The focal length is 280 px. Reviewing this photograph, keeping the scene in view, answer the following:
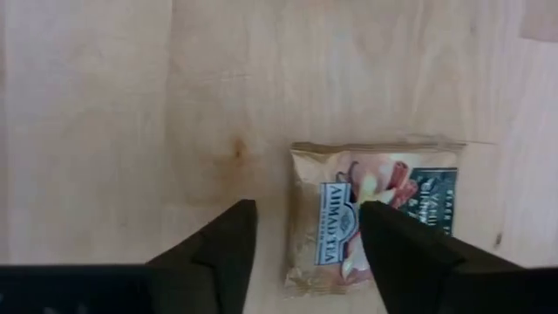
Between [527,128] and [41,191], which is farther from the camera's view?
[527,128]

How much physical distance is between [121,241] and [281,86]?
75 mm

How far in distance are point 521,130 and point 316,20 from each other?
0.10m

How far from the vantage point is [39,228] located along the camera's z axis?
3.54 inches

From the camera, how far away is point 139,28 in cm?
8.4

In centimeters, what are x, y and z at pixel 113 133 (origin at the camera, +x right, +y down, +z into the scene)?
(-5.3, -0.8, 8.9)

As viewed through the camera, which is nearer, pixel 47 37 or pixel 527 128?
pixel 47 37

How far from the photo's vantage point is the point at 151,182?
0.09 m

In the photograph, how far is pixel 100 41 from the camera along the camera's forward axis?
83mm

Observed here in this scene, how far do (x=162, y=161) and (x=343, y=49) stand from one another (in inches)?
2.82

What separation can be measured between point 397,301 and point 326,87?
0.227 feet

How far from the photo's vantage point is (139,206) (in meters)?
0.09

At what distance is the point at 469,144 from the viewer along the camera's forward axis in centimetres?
11.1

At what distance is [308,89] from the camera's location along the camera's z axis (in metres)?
0.10

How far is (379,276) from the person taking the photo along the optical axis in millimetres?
87

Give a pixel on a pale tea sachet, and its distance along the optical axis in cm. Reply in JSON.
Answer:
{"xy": [335, 221], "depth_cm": 10.6}

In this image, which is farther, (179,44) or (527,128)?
(527,128)

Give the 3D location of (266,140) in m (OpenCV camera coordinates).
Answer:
(-0.005, -0.006, 0.097)
